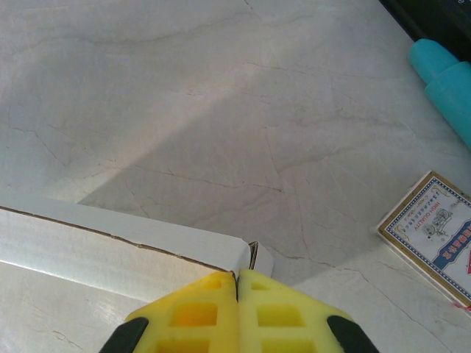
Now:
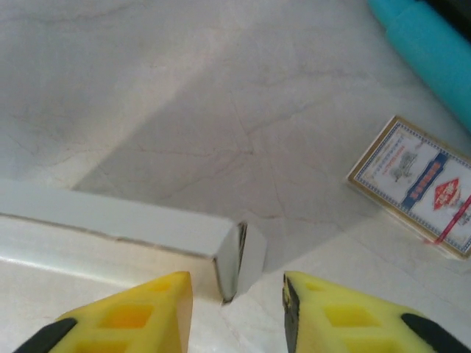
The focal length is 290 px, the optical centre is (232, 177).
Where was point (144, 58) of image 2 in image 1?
[183, 85]
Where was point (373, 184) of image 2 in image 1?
[404, 237]
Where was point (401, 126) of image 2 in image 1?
[437, 182]
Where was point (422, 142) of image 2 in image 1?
[459, 201]
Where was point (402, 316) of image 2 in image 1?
on the gripper
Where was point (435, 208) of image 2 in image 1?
[469, 271]
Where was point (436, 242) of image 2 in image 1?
[469, 307]
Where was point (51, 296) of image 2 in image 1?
[63, 311]
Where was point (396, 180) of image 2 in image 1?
[429, 237]
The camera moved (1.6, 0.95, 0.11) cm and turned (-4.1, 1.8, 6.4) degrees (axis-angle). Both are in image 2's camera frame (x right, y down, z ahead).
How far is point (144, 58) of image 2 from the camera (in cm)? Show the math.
In image 1: (183, 85)
Lens distortion: small
Without the rotation = (183, 85) rotated by (4.1, -1.8, -6.4) degrees = (161, 68)
Parallax in x = 161 - 144 = 17 px
Pixels from centre = 161 - 232 = -71 px
Depth = (focal length * move right - pixels from centre * move ahead) / parallax = (290 * 1.6 - (-71) * 0.11) / 17 = (464 - (-7.81)) / 17 = 471.81 / 17 = 27.8 cm
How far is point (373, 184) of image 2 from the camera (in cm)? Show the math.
In image 1: (404, 237)
Lens distortion: small
Without the rotation = (404, 237) rotated by (4.1, -1.8, -6.4) degrees = (395, 196)
Parallax in x = 395 - 373 = 22 px
Pixels from centre = 395 - 232 = 163 px
Depth = (focal length * move right - pixels from centre * move ahead) / parallax = (290 * 1.6 - 163 * 0.11) / 22 = (464 - 17.93) / 22 = 446.07 / 22 = 20.3 cm
